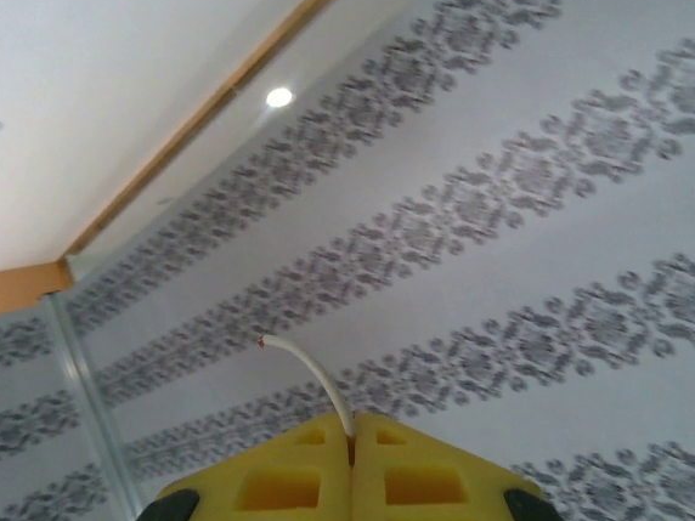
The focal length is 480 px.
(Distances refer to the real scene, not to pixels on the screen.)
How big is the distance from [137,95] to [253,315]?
6.715 ft

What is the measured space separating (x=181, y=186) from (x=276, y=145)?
3189 millimetres

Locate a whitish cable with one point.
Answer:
(325, 377)

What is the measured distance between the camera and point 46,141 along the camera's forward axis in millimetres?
2256

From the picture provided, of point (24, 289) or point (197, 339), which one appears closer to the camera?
point (197, 339)

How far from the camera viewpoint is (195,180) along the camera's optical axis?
11.410 feet

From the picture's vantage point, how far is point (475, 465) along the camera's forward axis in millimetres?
70

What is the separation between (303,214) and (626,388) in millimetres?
348

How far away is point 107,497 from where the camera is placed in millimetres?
803

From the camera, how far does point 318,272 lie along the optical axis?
535 millimetres

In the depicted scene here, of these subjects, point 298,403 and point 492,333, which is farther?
point 298,403

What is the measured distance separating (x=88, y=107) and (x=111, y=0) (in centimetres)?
66.0

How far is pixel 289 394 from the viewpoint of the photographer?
1.938 ft

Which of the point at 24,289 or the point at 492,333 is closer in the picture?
the point at 492,333

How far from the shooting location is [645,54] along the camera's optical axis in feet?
1.101

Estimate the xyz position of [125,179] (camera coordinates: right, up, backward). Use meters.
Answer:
(-1.405, 0.516, -3.005)

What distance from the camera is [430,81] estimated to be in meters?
0.428

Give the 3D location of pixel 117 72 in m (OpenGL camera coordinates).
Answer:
(-0.985, 0.806, -2.021)
